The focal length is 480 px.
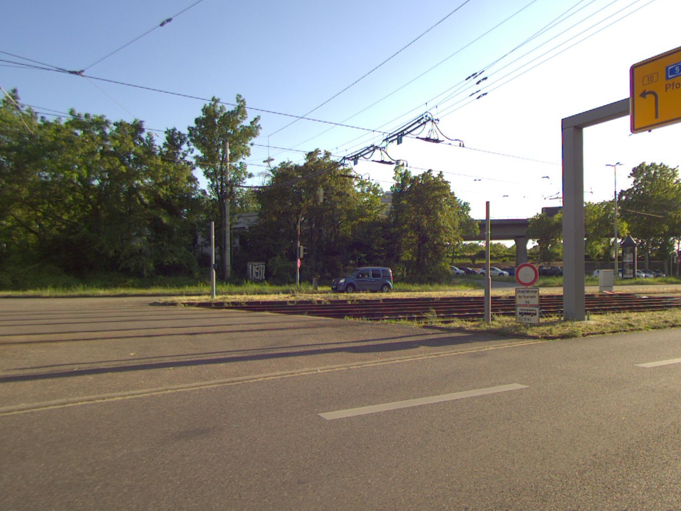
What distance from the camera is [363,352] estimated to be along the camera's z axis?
29.4 ft

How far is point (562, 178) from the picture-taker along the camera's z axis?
46.2 ft

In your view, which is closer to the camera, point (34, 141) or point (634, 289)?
point (634, 289)

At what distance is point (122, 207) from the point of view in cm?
3849

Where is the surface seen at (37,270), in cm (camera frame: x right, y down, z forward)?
(-1868, 90, 3098)

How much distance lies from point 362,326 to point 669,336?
7345mm

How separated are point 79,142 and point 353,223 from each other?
27227mm

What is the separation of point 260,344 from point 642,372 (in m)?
6.63

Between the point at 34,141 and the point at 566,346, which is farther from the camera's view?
the point at 34,141

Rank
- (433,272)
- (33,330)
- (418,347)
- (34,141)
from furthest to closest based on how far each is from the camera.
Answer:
(433,272) → (34,141) → (33,330) → (418,347)

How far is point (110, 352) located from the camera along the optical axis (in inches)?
333

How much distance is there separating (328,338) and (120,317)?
258 inches

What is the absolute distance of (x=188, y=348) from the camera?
889 cm

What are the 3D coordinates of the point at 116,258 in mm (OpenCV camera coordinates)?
(-14991, 206, 33235)

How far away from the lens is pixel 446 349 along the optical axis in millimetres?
9395

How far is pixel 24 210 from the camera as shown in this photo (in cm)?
3991

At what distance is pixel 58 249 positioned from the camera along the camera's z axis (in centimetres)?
4052

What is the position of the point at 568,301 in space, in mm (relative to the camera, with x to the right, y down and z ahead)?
(6788, 1318, 13881)

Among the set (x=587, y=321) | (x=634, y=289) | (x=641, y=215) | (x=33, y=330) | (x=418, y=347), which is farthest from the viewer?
(x=641, y=215)

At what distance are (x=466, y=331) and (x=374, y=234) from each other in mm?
32984

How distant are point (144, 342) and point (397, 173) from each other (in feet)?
129

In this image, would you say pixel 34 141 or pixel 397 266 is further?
pixel 397 266

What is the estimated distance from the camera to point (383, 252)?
4732cm
